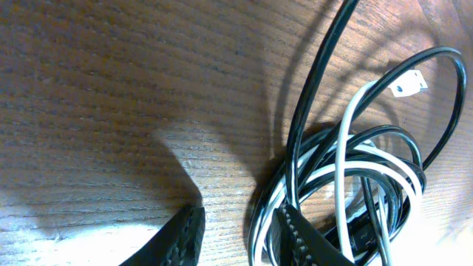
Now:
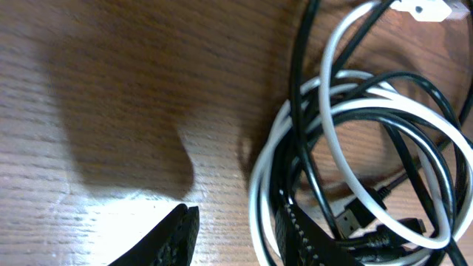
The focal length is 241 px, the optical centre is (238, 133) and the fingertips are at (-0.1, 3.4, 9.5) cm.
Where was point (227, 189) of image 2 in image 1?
[231, 206]
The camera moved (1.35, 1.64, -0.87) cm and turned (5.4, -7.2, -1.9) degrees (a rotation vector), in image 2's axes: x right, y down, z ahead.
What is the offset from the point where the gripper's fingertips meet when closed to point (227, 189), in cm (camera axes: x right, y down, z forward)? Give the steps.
Same point in image 1: (231, 206)
Lens distortion: small
With the camera's turn undone = (231, 206) rotated by (-5.4, 7.2, 1.9) degrees = (259, 232)
Shift in y = 232 - 189 = 43 px
Pixels from centre = 232 - 133 = 99 px
Depth = (focal length * move down - pixels from centre * move ahead) / shift = (241 * 1.64 - 99 * (-0.87)) / 43 = (395.24 - (-86.13)) / 43 = 481.37 / 43 = 11.2 cm
Right of the camera = (x - centre x) * depth / focal length = (227 - 238) * 11.2 / 241 = -0.5 cm
Down from the camera = (y - centre y) * depth / focal length = (189 - 133) * 11.2 / 241 = 2.6 cm
Offset = (right, down, depth) - fingertips = (-0.5, 2.6, 11.2) - (-0.1, 3.4, 9.5) = (-0.4, -0.8, 1.7) cm
Between the fingers? no
